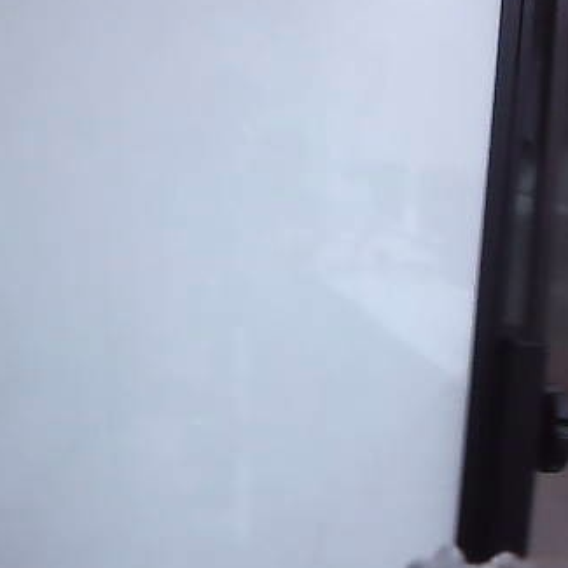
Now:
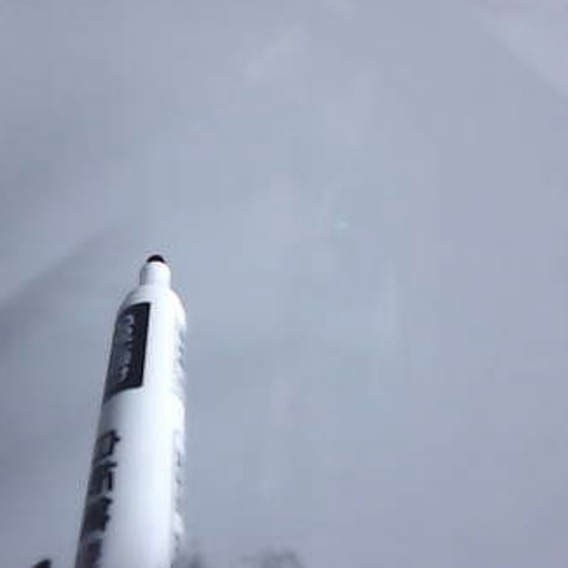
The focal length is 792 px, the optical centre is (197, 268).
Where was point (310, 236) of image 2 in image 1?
[106, 367]
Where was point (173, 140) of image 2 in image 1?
[24, 315]
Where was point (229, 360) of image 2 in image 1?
[64, 455]
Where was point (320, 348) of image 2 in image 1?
[120, 440]
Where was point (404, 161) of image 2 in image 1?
[153, 319]
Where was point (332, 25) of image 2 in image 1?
[106, 248]
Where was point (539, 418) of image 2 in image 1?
[255, 475]
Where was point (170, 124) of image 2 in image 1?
[22, 306]
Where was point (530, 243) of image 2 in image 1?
[227, 361]
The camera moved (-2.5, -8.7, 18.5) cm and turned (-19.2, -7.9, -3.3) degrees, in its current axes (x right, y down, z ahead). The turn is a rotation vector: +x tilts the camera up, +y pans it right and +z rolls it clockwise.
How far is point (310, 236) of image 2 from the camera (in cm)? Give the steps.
In image 1: (106, 367)
Lens distortion: small
With the camera's turn undone = (106, 367) rotated by (19.2, 7.9, 3.3) degrees = (218, 96)
Parallax in y = 96 - 236 = -140 px
Pixels from centre = 96 - 268 = -172 px
Depth = (focal length * move down - pixels from centre * move ahead) / parallax = (792 * (-8.7) - (-172) * 18.5) / (-140) = (-6890.4 - (-3182)) / (-140) = -3708.4 / (-140) = 26.5 cm
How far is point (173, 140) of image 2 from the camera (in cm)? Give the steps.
In image 1: (24, 315)
Lens distortion: small
With the camera's turn undone = (24, 315) rotated by (19.2, 7.9, 3.3) degrees = (138, 38)
Parallax in y = 38 - 140 = -102 px
Pixels from centre = 38 - 268 = -230 px
Depth = (focal length * move down - pixels from centre * move ahead) / parallax = (792 * (-8.7) - (-230) * 18.5) / (-102) = (-6890.4 - (-4255)) / (-102) = -2635.4 / (-102) = 25.8 cm
